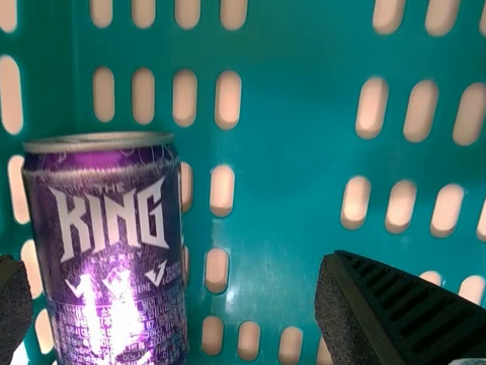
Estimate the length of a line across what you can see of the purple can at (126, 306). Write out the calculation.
Actual size ≈ 4.9 cm
Edge pixels: (47, 311), (184, 303)
Size in the image = √((184 − 47)² + (311 − 303)²) = 137 px
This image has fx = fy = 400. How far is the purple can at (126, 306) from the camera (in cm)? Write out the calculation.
Depth = focal length × actual size ÷ size in the image = 400 × 4.9 ÷ 137 = 14.3 cm
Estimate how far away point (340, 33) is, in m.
0.14
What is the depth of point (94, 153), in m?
0.12
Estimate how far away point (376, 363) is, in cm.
7.7
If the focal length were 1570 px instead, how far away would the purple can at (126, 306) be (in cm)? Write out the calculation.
Depth = focal length × actual size ÷ size in the image = 1570 × 4.9 ÷ 137 = 56.2 cm
